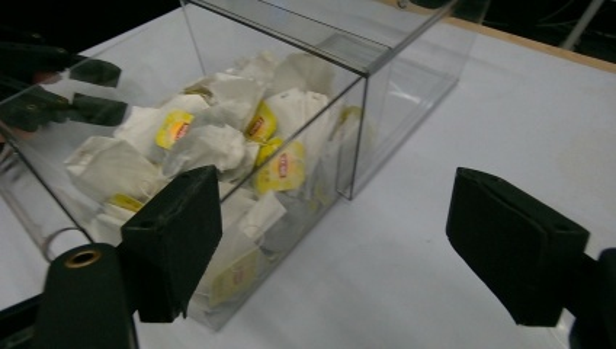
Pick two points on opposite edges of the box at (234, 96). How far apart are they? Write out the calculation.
Physical span ≈ 17.2 cm
Opposite edges: (159, 19), (336, 200)
Apparent span = √((336 - 159)² + (200 - 19)²) = 253 px
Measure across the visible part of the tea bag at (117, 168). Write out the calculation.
Physical span ≈ 3.7 cm
Opposite edges: (91, 198), (135, 149)
Apparent span = √((135 - 91)² + (198 - 149)²) = 66 px
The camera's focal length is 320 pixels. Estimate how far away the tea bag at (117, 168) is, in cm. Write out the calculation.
Depth = focal length · physical span / apparent span = 320 · 3.7 / 66 = 17.9 cm
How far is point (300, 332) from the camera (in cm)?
18.2
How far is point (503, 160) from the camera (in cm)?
25.4
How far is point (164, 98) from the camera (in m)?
0.243
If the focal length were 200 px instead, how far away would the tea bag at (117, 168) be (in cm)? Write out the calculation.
Depth = focal length · physical span / apparent span = 200 · 3.7 / 66 = 11.2 cm
